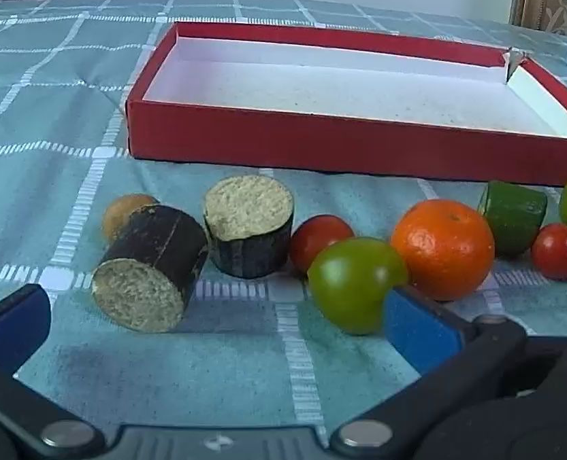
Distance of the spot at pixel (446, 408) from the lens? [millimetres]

72 millimetres

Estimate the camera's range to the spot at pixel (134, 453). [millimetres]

59 millimetres

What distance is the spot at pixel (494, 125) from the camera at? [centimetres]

35.8 centimetres

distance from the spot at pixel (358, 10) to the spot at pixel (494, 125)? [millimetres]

390 millimetres

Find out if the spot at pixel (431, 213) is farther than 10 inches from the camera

no

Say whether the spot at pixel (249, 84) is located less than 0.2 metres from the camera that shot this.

no

